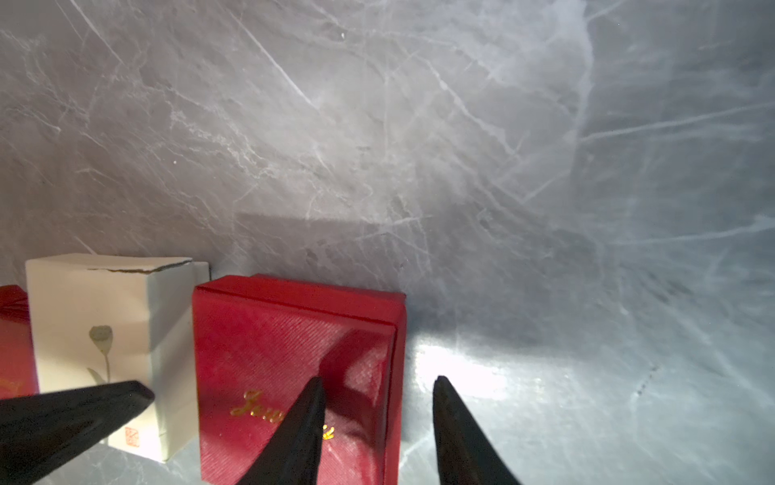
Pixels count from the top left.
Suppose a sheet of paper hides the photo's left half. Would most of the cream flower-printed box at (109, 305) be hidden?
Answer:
Yes
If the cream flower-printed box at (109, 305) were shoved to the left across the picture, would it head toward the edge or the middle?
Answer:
The edge
